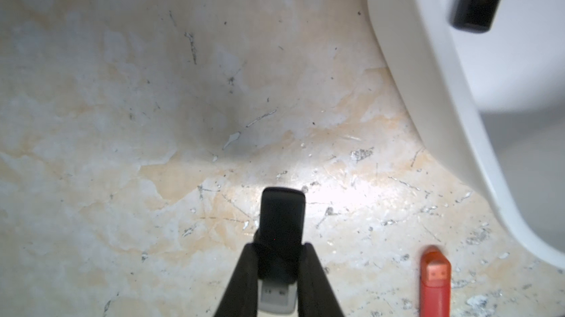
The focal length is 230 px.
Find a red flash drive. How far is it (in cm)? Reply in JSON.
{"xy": [434, 263], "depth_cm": 14.9}
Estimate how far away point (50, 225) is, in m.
0.153
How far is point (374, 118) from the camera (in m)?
0.136
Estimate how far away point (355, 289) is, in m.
0.162
